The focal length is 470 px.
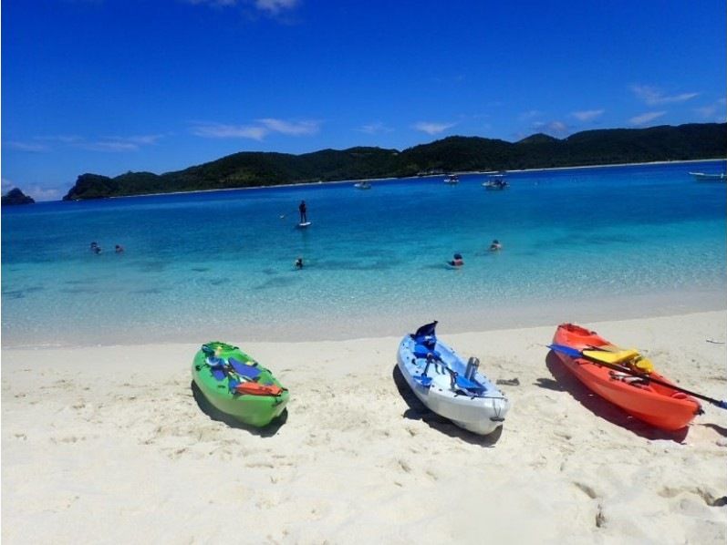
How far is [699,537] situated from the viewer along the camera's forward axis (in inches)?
145

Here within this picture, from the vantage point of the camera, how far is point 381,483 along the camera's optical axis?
15.5 ft

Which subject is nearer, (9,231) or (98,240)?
(98,240)

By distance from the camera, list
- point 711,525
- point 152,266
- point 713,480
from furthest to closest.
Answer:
point 152,266 → point 713,480 → point 711,525

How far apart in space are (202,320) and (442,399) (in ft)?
24.9

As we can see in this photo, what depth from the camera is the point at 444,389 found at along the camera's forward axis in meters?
6.21

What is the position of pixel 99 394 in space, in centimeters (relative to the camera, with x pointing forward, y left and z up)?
(735, 416, -192)

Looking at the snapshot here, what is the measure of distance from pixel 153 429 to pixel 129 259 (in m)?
18.6

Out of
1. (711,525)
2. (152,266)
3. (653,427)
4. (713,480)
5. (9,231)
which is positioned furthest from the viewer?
(9,231)

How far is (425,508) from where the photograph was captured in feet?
14.1

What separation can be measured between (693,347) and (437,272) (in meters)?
8.25

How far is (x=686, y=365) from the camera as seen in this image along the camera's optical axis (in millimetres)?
7698

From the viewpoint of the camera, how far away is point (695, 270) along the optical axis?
46.3ft

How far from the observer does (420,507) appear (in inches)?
170

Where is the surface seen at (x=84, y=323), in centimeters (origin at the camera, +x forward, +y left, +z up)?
(1199, 719, -131)

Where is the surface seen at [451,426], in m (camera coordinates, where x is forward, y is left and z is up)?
(6.10, -1.16, -2.02)

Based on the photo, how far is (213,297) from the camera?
45.3ft

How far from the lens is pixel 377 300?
12.6 metres

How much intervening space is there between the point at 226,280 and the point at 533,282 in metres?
9.97

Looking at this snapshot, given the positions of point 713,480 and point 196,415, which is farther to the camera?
point 196,415

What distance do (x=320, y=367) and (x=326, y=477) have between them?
3.37 metres

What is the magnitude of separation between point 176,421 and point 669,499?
5.70m

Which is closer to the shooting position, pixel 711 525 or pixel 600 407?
pixel 711 525
